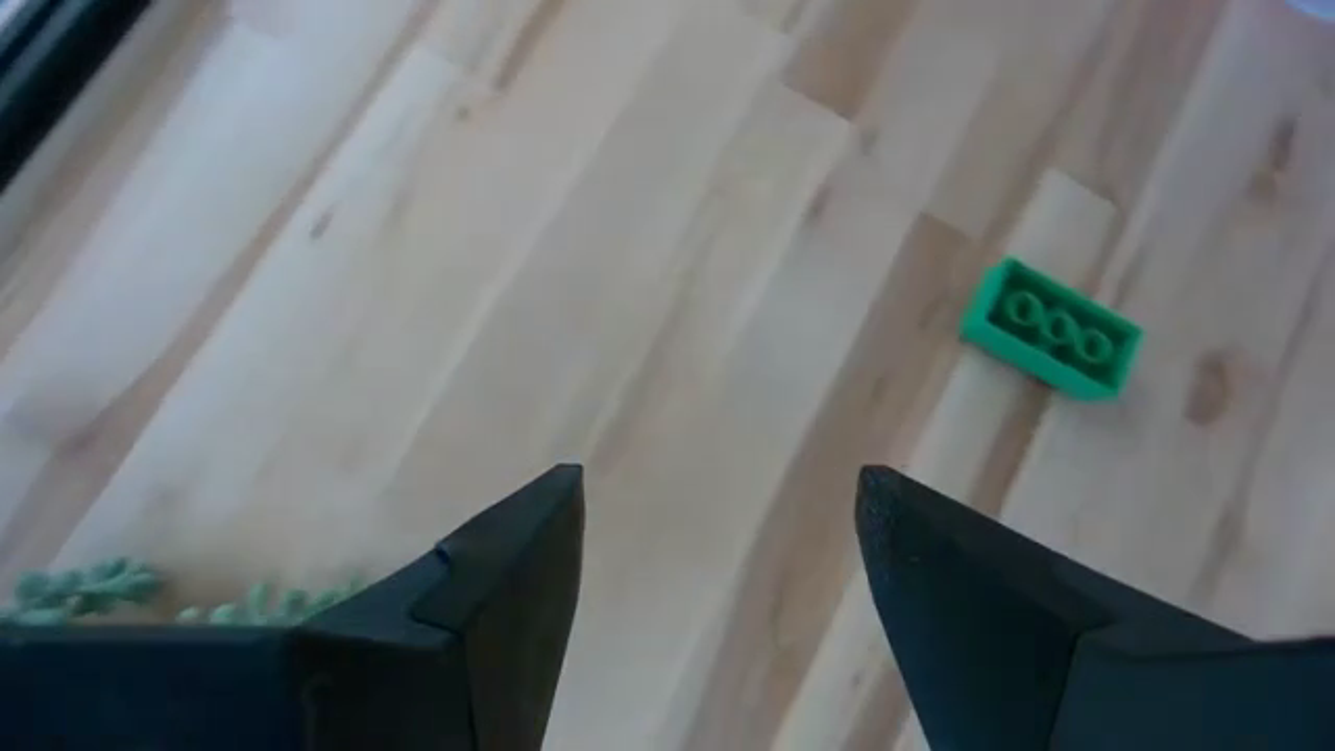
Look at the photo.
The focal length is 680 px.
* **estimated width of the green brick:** 3.6 centimetres
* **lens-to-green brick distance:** 27.5 centimetres
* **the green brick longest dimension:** 6.9 centimetres
